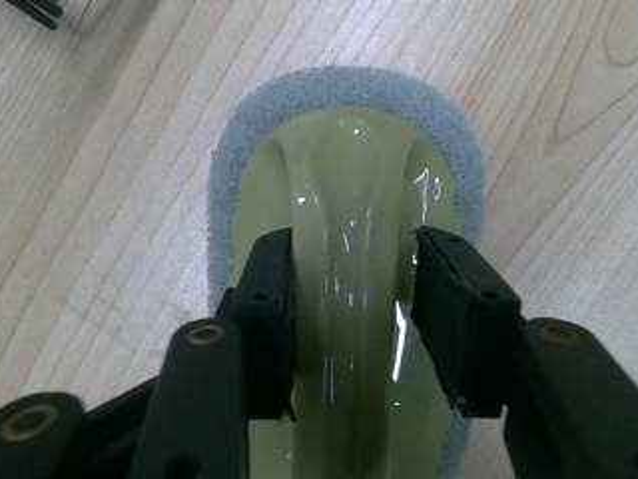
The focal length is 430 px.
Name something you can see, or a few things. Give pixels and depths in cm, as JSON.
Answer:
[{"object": "scrubber", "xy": [349, 188], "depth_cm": 9.3}]

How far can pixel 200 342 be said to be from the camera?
2.70 inches

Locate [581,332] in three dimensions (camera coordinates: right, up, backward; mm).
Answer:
(43, -15, -71)

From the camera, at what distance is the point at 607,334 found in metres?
0.14

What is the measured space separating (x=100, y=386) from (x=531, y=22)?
192 millimetres

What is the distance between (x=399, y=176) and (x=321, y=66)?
6.6 centimetres

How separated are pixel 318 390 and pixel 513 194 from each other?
0.09 meters

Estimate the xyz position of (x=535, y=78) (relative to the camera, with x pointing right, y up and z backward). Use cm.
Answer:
(6.9, 5.1, -13.9)

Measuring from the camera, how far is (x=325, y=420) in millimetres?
88

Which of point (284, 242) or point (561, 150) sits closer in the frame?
point (284, 242)

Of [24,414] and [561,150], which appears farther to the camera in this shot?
[561,150]

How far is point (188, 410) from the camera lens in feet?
0.18

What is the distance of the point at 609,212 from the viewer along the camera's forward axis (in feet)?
0.46

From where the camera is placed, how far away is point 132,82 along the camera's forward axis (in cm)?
14.6

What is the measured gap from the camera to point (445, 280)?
82 mm

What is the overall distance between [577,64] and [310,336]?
123mm

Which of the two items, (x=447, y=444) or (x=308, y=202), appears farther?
(x=447, y=444)

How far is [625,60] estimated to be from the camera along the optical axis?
137mm
